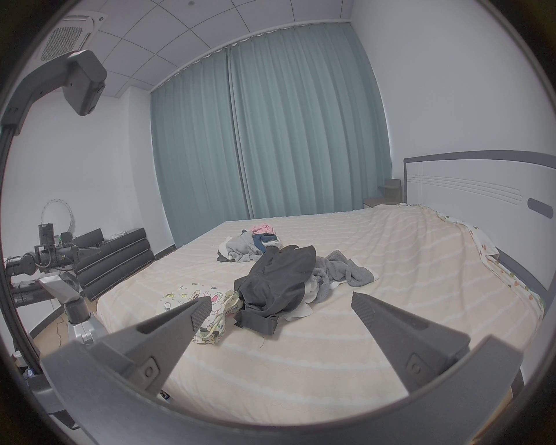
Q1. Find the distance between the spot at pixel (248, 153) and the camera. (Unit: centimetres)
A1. 167.6

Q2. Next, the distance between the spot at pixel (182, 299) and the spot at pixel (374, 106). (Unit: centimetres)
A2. 225.9

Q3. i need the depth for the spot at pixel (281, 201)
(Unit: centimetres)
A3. 177.8

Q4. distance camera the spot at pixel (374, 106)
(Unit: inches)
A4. 48.5

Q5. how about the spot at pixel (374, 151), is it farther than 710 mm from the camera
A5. yep

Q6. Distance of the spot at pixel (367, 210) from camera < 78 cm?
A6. nope

